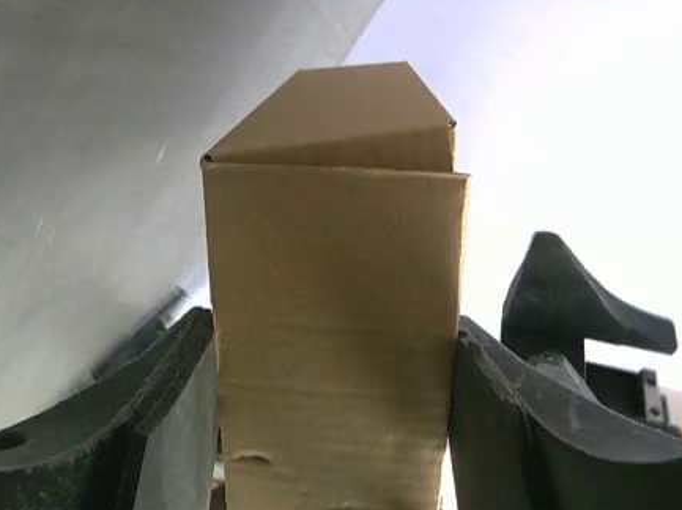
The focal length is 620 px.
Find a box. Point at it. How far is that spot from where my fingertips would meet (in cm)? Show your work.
Where the fingertips would meet: at (332, 316), depth ≈ 14.9 cm
Box: at (336, 194), depth ≈ 12.2 cm
Forward = object depth - fingertip depth = 12.2 - 14.9 = -2.7 cm
Right of the fingertips ≈ 0.1 cm
Down from the fingertips ≈ -2.7 cm
Straight-line distance = √(forward² + right² + down²) = √((-2.7)² + 0.1² + (-2.7)²) = 3.8 cm
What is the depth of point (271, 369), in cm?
13.5
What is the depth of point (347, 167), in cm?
12.3
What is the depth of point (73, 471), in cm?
6.3
